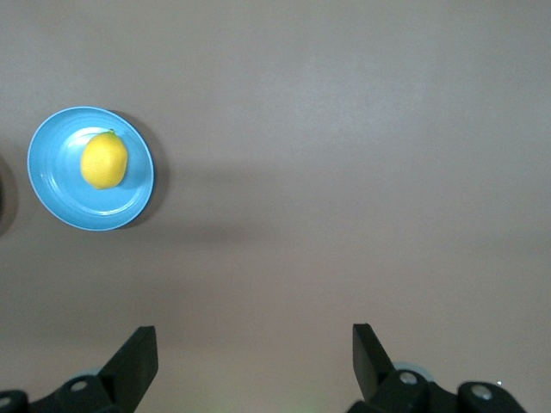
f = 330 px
Would it be wrong to call the blue plate at pixel [89, 208] the smaller one compared with the lemon?
yes
If you wanted to hide one of these under the other, which would go on top, the lemon or the blue plate at pixel [89, 208]?
the blue plate
If someone looks at this photo as it is, which side, left or right, should they search for the blue plate at pixel [89, 208]?
left
To lose sight of the lemon as quickly as possible by panning, which way should the camera go, left or right?
right
To look directly at the lemon, should a person sharing the camera's viewpoint turn left or right?
left
